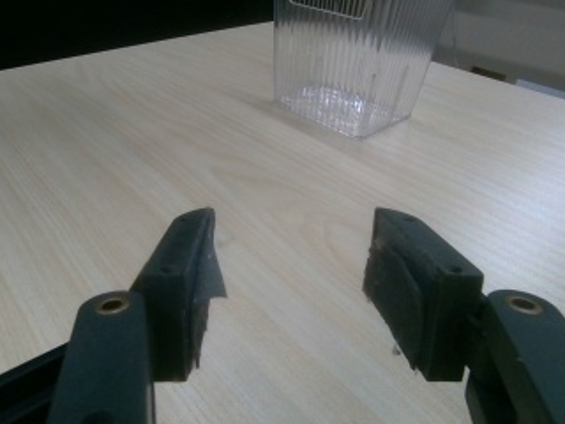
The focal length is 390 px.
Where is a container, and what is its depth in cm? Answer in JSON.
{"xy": [352, 45], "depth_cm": 26.2}
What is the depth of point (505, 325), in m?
0.060
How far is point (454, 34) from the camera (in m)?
1.511
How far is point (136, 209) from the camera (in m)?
0.223
